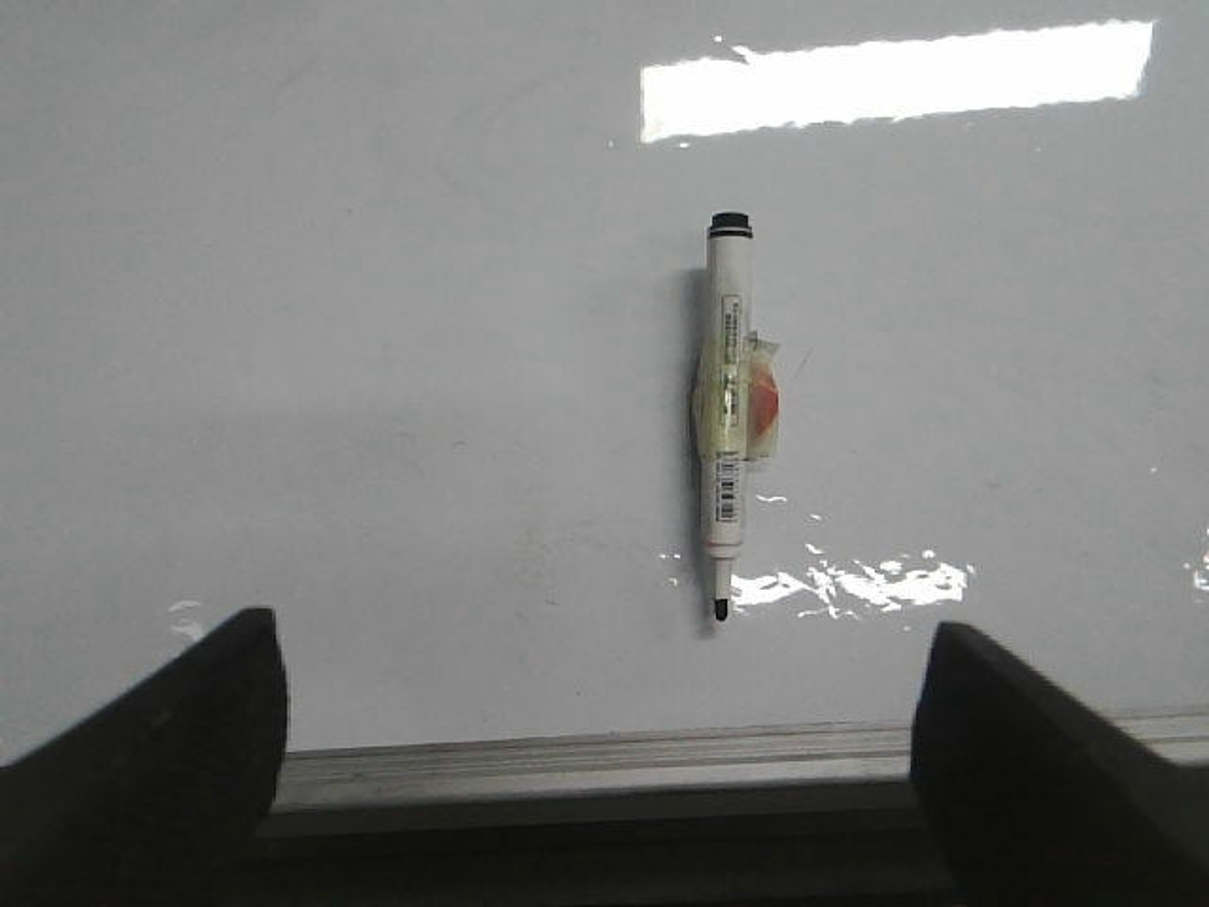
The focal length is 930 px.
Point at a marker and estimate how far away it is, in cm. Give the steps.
Location: (724, 373)
Edges: (719, 620), (726, 214)
Size in the image = sqrt((726 - 719)**2 + (620 - 214)**2) = 406 px
Actual size ~ 13.9 cm
Depth = focal length * actual size / size in the image = 930 * 13.9 / 406 = 31.8 cm
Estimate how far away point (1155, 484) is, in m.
0.339
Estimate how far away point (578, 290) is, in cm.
34.5
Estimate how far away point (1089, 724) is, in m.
0.090
